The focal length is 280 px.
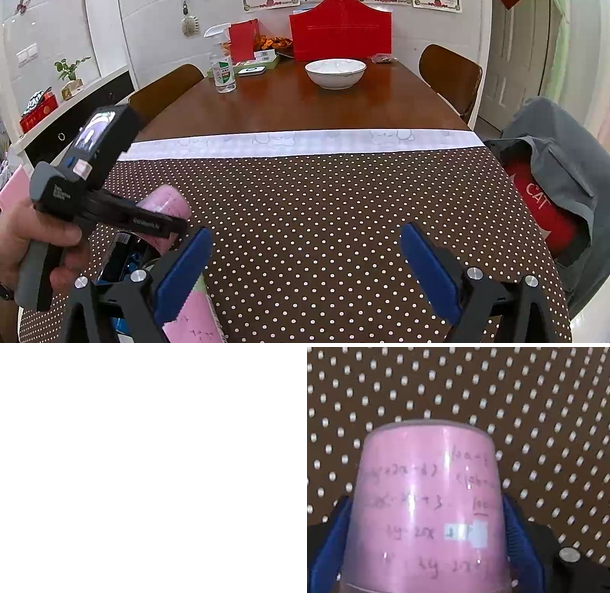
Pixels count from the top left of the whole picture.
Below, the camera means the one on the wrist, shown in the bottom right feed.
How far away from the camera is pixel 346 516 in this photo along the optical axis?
0.318ft

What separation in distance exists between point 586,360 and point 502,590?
0.571ft

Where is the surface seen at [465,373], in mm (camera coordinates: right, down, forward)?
(5, -60, 168)

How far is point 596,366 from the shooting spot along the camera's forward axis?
0.181 m

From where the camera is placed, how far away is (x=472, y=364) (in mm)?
170

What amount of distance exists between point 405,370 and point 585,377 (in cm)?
12.6

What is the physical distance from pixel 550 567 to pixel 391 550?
0.150 ft

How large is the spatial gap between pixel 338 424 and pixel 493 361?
0.347ft

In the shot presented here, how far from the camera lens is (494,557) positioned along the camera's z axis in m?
0.086

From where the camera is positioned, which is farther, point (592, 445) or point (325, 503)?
point (592, 445)

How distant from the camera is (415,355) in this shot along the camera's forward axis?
0.547 feet

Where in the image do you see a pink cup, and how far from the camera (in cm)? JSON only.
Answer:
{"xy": [426, 525], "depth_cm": 7.7}

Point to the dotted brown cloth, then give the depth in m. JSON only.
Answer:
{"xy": [467, 360], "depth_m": 0.170}

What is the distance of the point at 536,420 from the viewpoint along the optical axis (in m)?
0.169

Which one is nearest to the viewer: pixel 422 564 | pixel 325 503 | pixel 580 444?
pixel 422 564

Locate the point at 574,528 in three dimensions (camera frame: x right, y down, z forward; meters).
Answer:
(0.072, 0.038, 0.162)

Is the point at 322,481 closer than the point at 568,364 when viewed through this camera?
Yes

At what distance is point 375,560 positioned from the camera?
0.076m

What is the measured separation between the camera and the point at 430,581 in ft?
0.239
